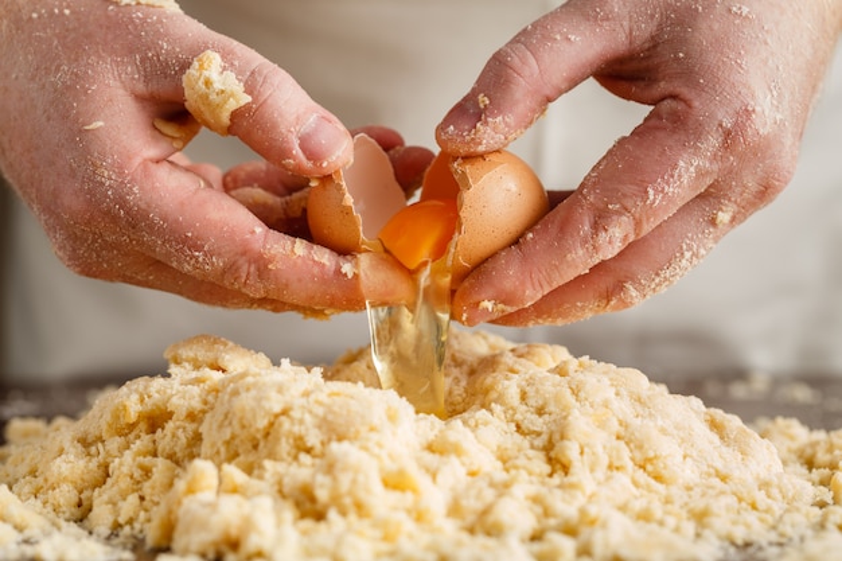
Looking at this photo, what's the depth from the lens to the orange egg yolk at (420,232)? 442 millimetres
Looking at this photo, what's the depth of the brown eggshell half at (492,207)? 433 millimetres
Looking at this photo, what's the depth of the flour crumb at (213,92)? 422 millimetres
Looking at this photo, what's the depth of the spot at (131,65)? 435 millimetres
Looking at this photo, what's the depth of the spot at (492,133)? 428 millimetres
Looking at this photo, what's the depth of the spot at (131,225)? 439 millimetres
